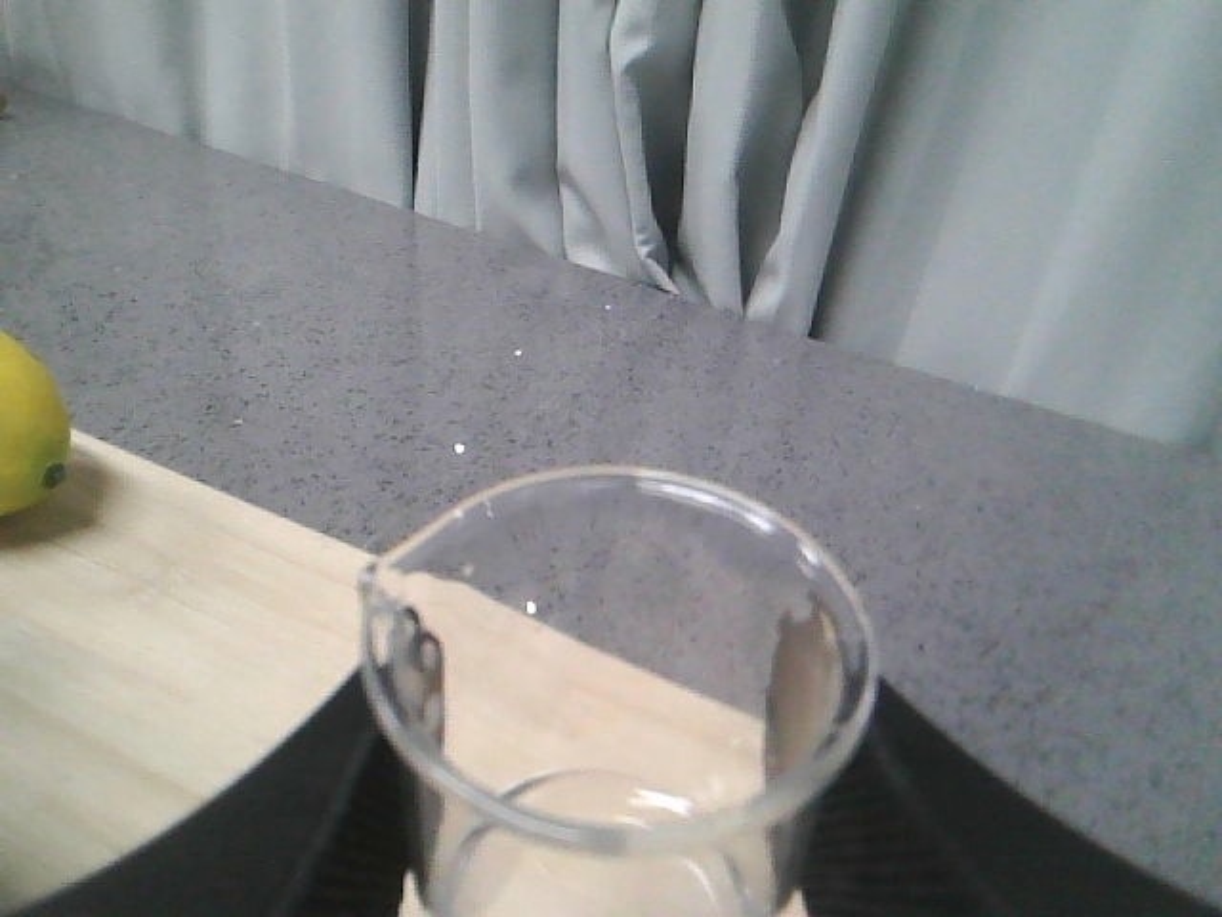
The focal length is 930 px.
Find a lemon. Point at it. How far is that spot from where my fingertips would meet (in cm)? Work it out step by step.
Where the fingertips would meet: pixel (623, 692), depth ≈ 11.7 cm
Lemon: pixel (18, 432), depth ≈ 27.6 cm
Ahead = object depth − fingertip depth = 27.6 − 11.7 = 15.9 cm
Right of the fingertips ≈ -17.6 cm
Down from the fingertips ≈ -3.3 cm
Straight-line distance = √(ahead² + right² + down²) = √(15.9² + (-17.6)² + (-3.3)²) = 23.9 cm
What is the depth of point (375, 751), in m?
0.086
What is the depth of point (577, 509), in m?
0.109
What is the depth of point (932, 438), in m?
0.469
